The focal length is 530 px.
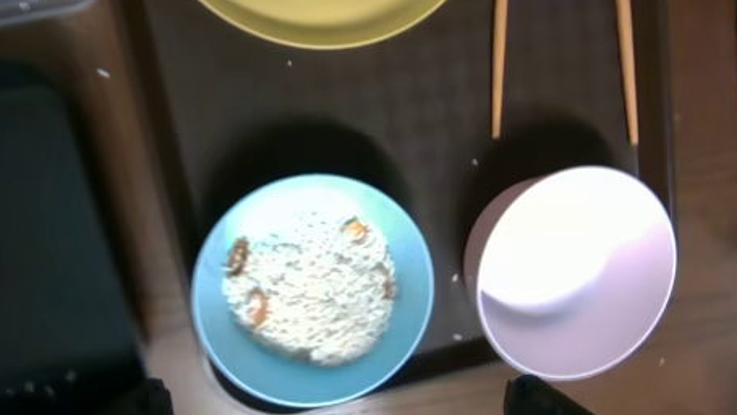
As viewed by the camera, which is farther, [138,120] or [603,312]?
[603,312]

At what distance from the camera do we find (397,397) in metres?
0.33

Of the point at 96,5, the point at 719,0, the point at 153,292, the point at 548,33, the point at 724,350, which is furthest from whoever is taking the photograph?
the point at 724,350

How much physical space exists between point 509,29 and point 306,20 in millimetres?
116

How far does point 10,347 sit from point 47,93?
138 millimetres

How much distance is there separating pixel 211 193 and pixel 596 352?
23.7cm

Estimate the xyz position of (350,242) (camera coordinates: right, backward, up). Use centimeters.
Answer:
(-1.0, -29.5, -2.0)

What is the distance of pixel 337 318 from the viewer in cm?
29.6

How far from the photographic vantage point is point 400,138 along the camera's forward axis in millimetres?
302

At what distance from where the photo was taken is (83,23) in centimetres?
25.5

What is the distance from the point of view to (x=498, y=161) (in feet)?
1.04

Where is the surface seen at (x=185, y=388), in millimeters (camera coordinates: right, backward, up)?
(-107, -297, -105)

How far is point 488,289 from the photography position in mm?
327

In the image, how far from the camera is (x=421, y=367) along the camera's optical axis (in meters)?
0.33

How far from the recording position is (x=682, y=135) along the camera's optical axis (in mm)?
346

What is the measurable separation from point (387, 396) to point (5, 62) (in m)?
0.28

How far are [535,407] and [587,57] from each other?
285mm

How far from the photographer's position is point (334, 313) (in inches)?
11.65

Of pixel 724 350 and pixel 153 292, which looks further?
pixel 724 350

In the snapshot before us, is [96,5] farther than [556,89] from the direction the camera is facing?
No

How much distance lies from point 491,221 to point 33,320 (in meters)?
0.25

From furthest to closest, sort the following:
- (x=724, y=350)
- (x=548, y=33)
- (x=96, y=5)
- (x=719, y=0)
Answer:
(x=724, y=350) → (x=719, y=0) → (x=548, y=33) → (x=96, y=5)

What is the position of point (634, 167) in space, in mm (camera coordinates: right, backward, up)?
(165, -339, 25)
